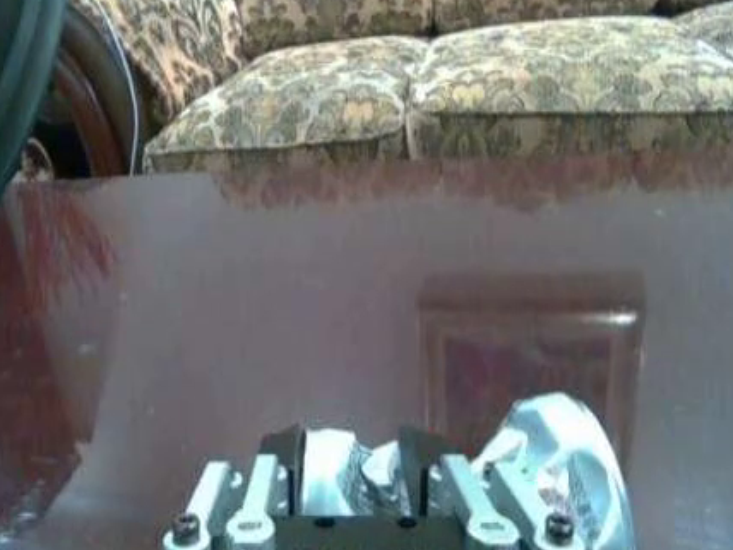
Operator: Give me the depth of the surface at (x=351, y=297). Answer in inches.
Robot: 15.6
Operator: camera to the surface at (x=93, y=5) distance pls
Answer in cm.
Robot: 106.5
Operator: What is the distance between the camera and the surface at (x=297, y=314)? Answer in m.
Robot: 0.387
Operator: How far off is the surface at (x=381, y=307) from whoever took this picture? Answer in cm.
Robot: 38.0
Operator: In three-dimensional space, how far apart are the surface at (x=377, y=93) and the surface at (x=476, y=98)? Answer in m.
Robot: 0.192
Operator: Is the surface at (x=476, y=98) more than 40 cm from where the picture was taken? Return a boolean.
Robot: true
